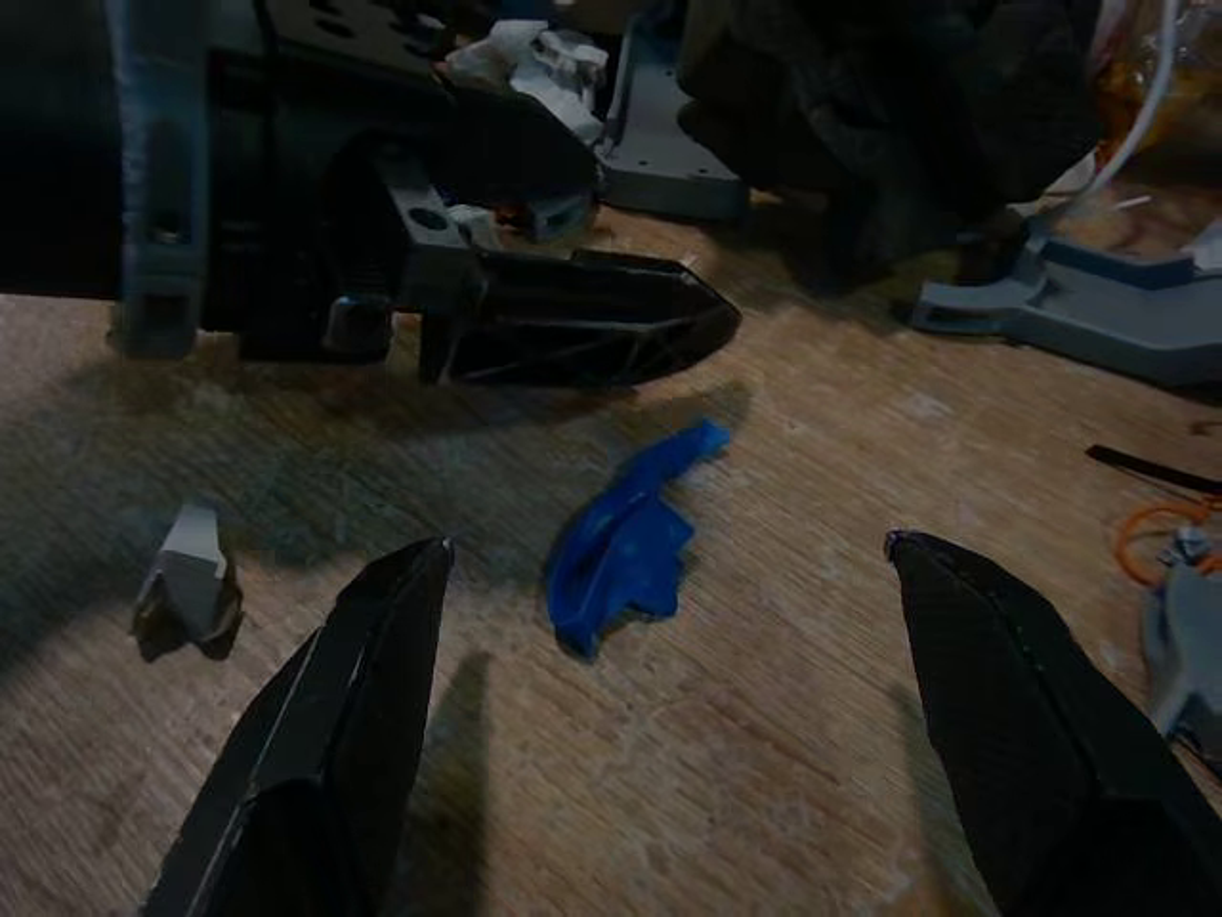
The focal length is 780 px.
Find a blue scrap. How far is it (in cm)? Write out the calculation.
Location: (617, 564)
Opposite edges: (579, 517), (681, 549)
Size in pixels = √((681 − 579)² + (549 − 517)²) = 107 px
Actual size ≈ 2.1 cm
Distance from the camera = focal length × actual size ÷ size in pixels = 780 × 2.1 ÷ 107 = 15.3 cm
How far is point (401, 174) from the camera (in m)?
0.121
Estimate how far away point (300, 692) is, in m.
0.072
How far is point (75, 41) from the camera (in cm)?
10.2
